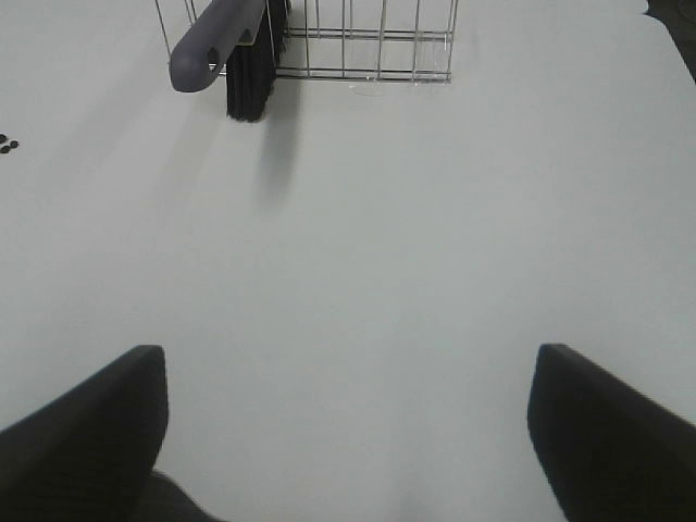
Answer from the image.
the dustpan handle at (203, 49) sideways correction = Left by 9.0 cm.
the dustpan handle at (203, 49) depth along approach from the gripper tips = 28.7 cm.
